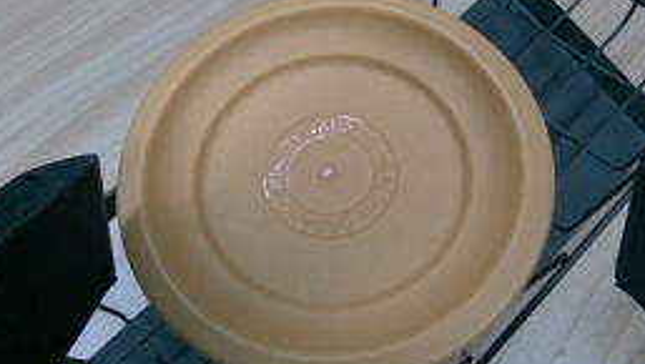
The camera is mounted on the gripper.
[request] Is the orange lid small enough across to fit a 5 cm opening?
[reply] No
